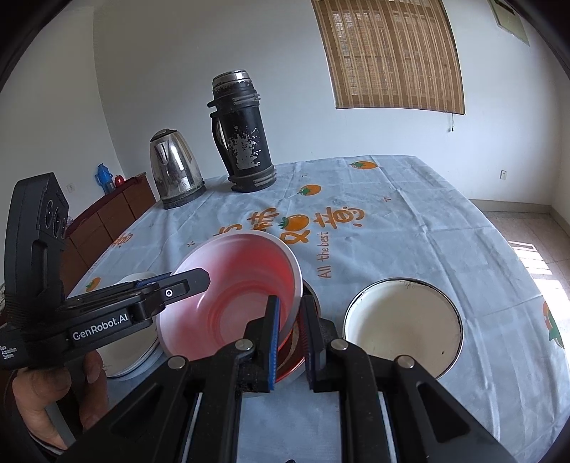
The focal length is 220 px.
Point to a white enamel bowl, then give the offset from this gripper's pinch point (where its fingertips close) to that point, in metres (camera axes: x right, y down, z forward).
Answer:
[403, 324], offset (0.114, 0.042, 0.056)

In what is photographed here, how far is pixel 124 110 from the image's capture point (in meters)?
1.582

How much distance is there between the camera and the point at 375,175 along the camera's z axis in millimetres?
521

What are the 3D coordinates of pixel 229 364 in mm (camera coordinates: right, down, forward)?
(-20, 42, 67)

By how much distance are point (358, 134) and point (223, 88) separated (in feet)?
4.689

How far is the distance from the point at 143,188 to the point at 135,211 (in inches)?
11.07

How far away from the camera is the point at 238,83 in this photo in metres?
0.409

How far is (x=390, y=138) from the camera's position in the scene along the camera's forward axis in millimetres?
1478

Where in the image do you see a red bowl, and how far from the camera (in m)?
[235,281], 0.191 m

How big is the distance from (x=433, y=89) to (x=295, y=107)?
46.59 inches

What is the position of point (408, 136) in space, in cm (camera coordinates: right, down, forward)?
(99.0, -88.7, 142.8)

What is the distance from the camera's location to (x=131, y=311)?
0.286 feet

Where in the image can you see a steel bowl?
(288, 354)

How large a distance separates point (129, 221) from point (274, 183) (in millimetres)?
2097

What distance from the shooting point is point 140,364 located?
162 mm

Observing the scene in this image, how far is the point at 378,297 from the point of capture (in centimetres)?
18.9

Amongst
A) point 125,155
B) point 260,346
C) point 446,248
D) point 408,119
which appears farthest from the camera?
point 125,155

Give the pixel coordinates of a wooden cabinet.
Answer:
(107, 220)

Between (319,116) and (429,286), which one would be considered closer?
(429,286)

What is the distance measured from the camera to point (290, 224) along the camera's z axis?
1.283 feet

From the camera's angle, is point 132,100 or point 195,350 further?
point 132,100
